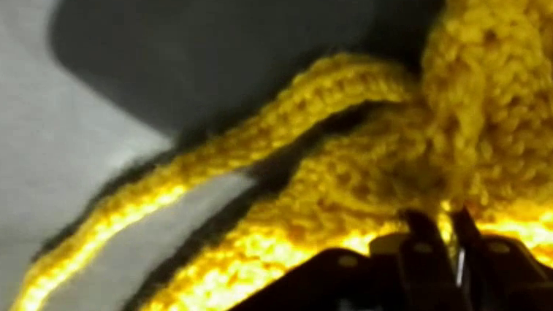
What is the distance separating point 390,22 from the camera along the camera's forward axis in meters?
0.136

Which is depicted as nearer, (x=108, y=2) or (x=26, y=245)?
(x=108, y=2)

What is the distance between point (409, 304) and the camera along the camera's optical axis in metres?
0.096

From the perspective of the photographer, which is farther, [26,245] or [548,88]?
[26,245]

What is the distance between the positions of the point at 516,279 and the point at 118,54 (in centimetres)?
10.7

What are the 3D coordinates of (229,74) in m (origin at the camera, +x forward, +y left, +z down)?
(0.142, 0.012, -0.021)

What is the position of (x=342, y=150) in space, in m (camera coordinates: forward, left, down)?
(0.145, -0.018, -0.001)

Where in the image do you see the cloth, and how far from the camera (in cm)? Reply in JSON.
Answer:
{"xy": [546, 68], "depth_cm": 12.7}

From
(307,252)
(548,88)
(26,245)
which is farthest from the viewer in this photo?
(26,245)

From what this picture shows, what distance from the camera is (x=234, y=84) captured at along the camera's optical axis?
14.4 centimetres

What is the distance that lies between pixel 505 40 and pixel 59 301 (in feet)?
0.519

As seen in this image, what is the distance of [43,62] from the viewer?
138 mm

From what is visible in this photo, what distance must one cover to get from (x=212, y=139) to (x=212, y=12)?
3.5 cm

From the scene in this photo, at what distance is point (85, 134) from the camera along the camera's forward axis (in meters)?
0.150

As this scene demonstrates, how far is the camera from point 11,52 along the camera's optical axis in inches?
5.37

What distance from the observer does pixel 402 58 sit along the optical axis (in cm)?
14.2

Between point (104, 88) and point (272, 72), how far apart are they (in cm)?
4.3

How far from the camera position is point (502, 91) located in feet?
0.430
